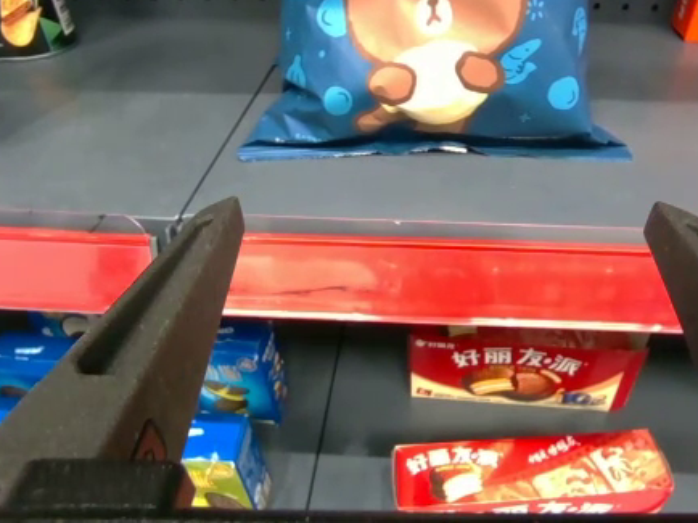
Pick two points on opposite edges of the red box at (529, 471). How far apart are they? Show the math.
Physical size: about 25.0 cm
Edge pixels: (394, 471), (669, 471)
Apparent size = 669 - 394 = 275 px
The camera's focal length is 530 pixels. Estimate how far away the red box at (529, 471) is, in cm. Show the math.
Distance = focal length * physical size / apparent size = 530 * 25.0 / 275 = 48.2 cm
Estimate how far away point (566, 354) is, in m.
0.583
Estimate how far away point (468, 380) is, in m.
0.618
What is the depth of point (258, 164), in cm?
29.1
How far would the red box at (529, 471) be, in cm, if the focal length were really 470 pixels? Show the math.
Distance = focal length * physical size / apparent size = 470 * 25.0 / 275 = 42.7 cm
